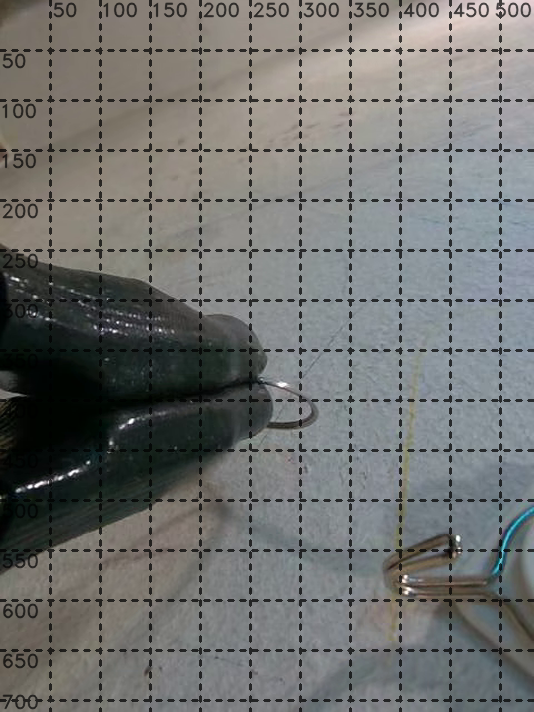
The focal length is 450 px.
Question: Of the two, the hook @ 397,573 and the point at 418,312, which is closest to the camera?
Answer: I'd say the hook @ 397,573.

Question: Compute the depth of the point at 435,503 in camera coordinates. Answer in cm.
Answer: Roughly 11.4cm.

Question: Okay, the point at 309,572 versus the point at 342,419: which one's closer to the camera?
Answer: Pretty sure it's the point at 309,572.

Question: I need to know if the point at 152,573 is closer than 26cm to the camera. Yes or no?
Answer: Yes

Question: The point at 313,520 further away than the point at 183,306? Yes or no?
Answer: Yes

